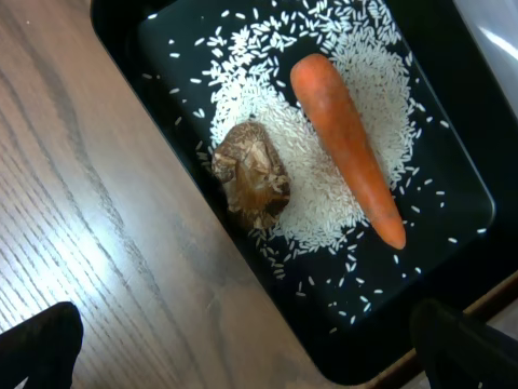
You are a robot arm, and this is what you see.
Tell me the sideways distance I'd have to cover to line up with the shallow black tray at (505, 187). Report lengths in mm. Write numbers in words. Right one hundred eighty-three millimetres
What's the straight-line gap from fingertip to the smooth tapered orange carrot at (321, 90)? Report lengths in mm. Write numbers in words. One hundred fifty-six millimetres
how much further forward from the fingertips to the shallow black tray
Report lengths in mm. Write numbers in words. One hundred fifty-two millimetres
